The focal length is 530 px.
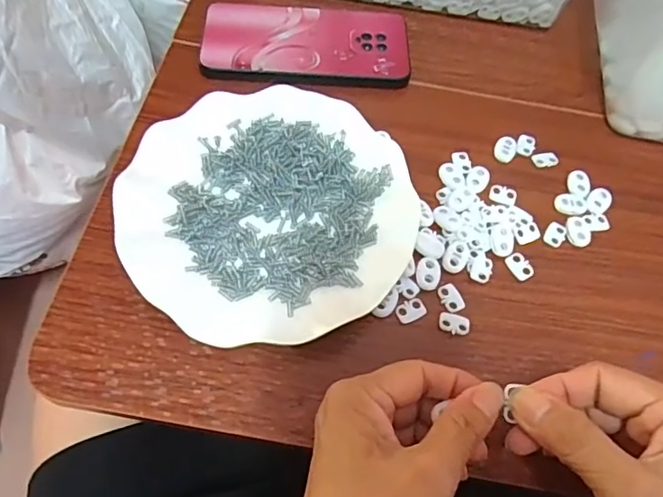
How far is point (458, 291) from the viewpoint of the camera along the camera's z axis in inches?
13.35

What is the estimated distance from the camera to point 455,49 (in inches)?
17.94

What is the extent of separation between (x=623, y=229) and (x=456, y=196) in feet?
0.40

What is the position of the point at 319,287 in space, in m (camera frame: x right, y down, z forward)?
(-0.007, 0.024, 0.320)

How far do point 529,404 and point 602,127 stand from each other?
27.0cm

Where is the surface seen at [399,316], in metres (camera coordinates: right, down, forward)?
(0.042, 0.042, 0.329)

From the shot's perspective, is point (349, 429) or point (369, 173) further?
point (369, 173)

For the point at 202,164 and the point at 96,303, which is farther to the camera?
the point at 202,164

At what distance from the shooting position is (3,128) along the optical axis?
61.1 centimetres

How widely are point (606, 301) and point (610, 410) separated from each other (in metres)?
0.12

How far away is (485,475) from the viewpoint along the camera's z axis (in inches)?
11.45

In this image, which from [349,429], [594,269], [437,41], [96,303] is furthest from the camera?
[437,41]

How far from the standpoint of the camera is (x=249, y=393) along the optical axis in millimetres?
303

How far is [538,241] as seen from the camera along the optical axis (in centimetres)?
36.2

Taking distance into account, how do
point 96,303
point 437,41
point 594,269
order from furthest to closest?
point 437,41 → point 594,269 → point 96,303

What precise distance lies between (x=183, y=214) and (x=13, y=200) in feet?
1.41

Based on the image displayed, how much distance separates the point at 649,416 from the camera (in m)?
0.24

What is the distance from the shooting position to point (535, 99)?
42.9 cm

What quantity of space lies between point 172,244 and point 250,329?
3.00 inches

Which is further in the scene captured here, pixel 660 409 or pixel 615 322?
pixel 615 322

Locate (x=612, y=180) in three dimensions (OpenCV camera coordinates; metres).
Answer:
(0.211, -0.051, 0.397)

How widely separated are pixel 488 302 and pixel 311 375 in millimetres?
123

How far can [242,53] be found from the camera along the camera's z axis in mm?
411
